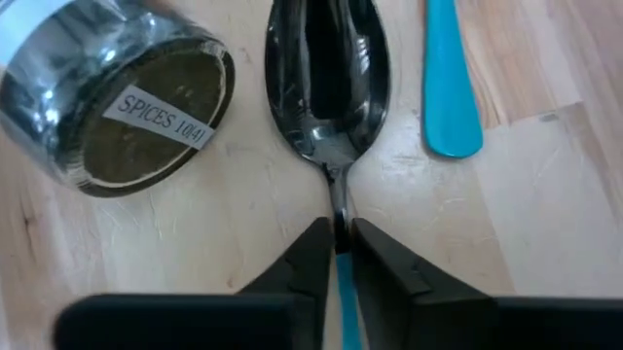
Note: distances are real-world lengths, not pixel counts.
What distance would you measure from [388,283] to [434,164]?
1.93 inches

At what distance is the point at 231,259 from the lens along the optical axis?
0.104m

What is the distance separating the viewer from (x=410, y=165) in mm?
103

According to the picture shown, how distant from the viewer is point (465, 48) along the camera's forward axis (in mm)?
105

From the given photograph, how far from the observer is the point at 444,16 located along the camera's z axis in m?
0.103

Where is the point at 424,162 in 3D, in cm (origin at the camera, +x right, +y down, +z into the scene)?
(3.7, -0.5, 10.3)

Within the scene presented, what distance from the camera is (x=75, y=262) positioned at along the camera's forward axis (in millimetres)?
106

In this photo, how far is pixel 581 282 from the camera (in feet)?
0.322

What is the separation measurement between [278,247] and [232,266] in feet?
0.054

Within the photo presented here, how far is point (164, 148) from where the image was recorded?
0.291 ft

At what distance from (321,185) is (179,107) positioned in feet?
0.158

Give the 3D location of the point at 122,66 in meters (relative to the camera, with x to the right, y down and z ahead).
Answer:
(-0.038, -0.022, 0.062)

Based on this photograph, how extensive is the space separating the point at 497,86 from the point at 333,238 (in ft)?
0.242

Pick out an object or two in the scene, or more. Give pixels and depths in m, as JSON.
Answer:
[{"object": "counter", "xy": [527, 224], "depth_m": 0.100}, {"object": "spice jar", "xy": [123, 97], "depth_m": 0.066}, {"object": "spoon", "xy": [331, 83], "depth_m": 0.100}]

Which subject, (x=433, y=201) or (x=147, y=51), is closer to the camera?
(x=147, y=51)

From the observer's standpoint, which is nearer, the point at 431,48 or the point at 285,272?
the point at 285,272

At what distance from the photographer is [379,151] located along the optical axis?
10.4 centimetres
